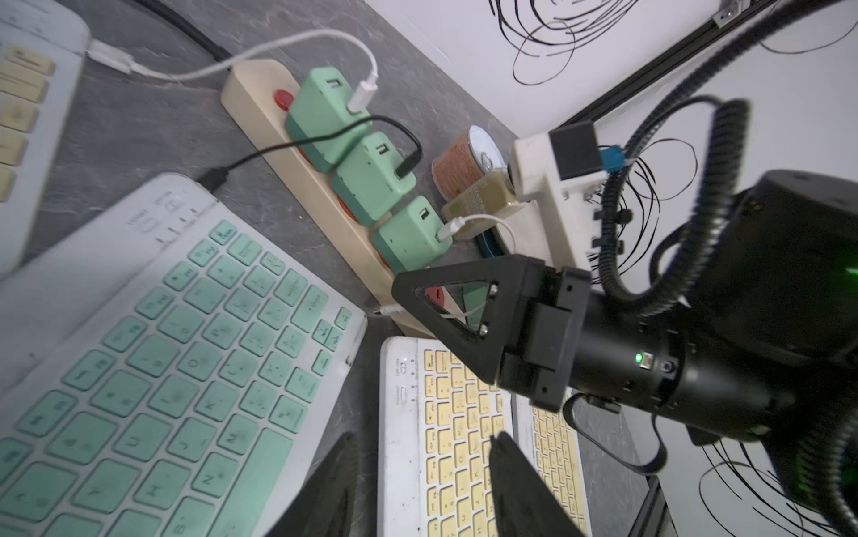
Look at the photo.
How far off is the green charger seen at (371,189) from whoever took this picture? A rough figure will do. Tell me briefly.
It's about 20 centimetres away.
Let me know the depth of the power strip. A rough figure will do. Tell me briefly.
It's 20 centimetres away.
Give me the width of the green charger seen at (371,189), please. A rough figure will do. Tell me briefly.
I'd put it at 5 centimetres.
